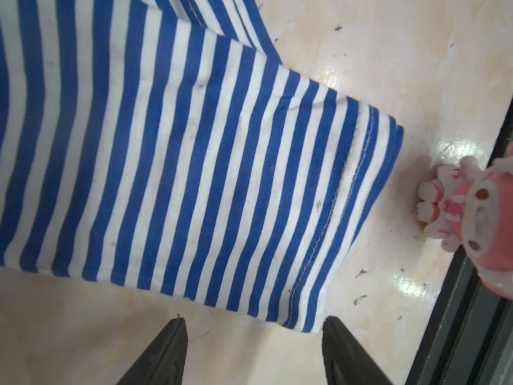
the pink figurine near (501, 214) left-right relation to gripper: right
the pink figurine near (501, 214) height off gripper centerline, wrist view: up: 4.2 centimetres
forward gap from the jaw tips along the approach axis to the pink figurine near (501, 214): 1.6 centimetres
